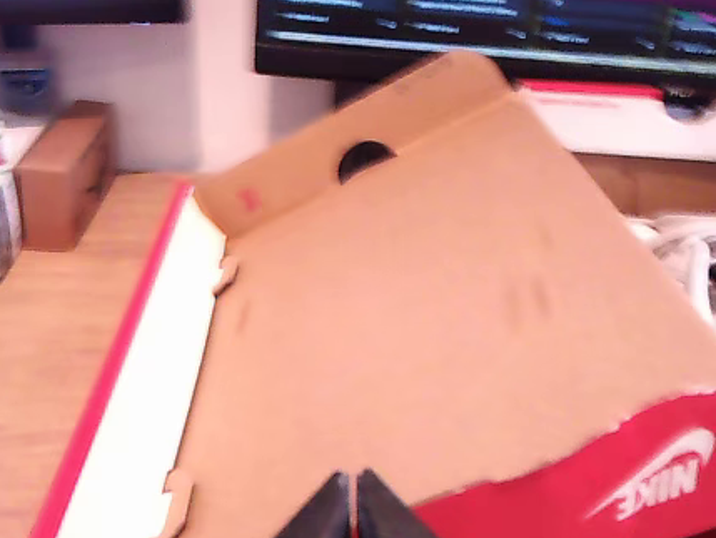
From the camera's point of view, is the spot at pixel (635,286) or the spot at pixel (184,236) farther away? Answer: spot at pixel (184,236)
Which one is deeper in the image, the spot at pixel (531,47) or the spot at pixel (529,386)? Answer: spot at pixel (531,47)
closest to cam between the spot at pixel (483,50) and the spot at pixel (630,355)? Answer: spot at pixel (630,355)
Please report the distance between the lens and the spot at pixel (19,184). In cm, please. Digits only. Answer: 45.7
